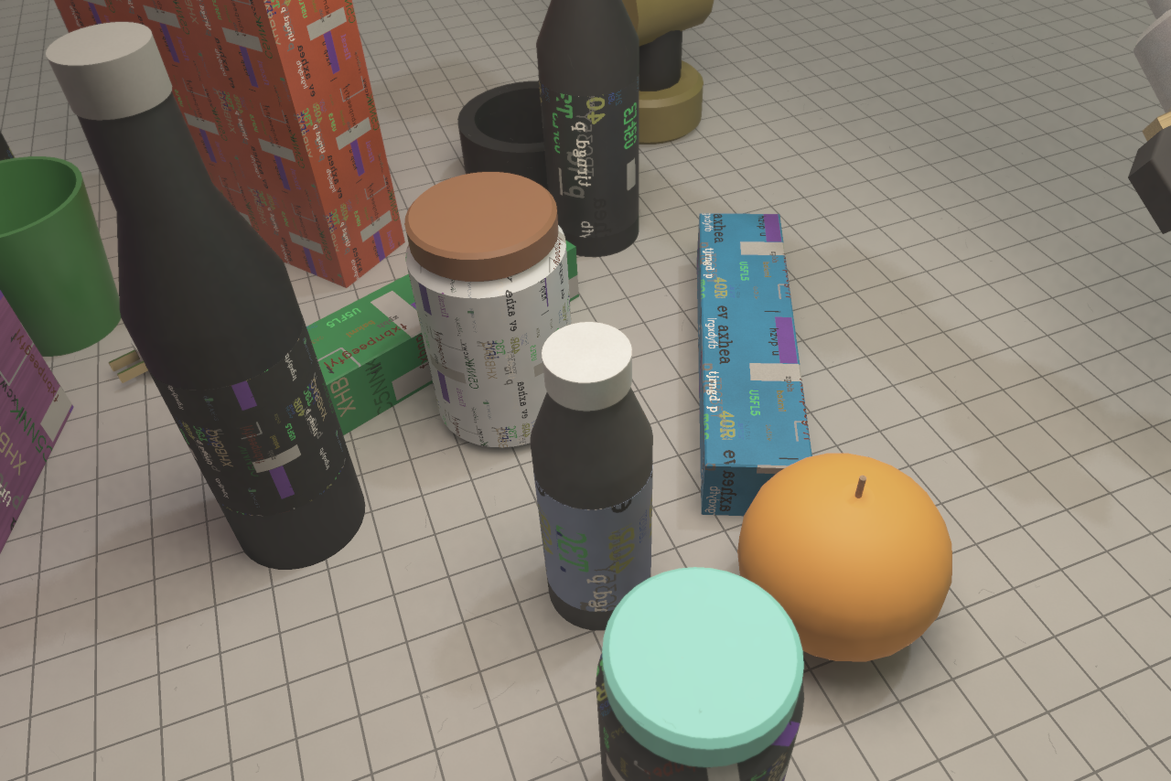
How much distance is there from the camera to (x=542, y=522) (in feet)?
1.149

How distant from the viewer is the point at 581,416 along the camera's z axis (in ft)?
0.995

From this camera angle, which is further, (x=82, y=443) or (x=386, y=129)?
(x=386, y=129)

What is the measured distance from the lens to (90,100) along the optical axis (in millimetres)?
267

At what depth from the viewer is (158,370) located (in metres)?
0.329

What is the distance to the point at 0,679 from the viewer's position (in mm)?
378

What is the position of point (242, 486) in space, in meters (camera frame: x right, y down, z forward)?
(-0.140, 0.039, 0.369)

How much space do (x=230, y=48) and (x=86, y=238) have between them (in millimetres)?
132

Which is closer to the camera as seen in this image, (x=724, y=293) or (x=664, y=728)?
(x=664, y=728)

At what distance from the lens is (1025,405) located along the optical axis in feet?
1.523

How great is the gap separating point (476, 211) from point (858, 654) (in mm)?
238

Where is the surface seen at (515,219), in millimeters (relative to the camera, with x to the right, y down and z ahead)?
(-30, -73, 389)

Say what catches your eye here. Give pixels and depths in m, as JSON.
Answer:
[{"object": "box", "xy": [746, 361], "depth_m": 0.443}]

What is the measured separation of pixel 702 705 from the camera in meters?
0.239

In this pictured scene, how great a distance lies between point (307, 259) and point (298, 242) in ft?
0.038

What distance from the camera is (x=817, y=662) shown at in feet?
1.208

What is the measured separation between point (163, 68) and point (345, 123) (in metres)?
0.234
